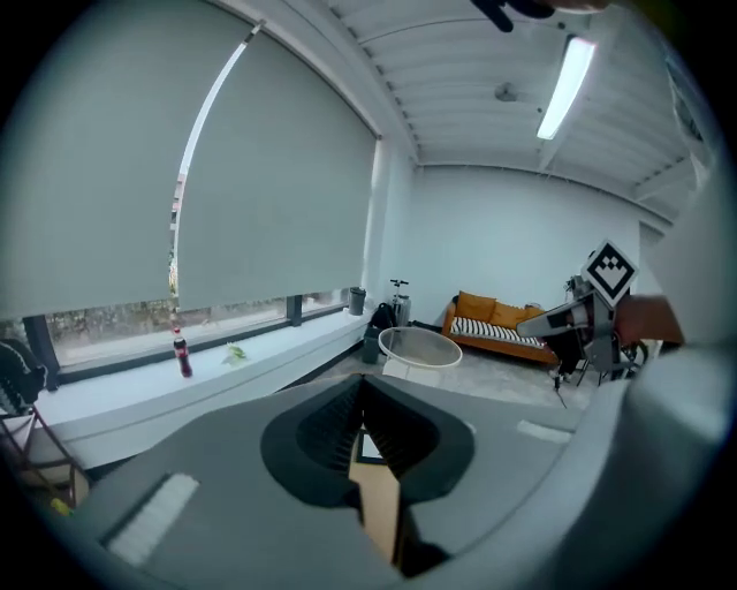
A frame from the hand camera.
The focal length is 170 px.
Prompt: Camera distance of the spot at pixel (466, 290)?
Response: Around 8.2 ft

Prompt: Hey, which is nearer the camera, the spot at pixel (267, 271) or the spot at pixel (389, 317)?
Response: The spot at pixel (267, 271)

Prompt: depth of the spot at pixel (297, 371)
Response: Around 3.8 ft

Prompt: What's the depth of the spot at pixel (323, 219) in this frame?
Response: Around 4.5 ft

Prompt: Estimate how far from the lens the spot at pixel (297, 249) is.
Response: Around 4.0 ft

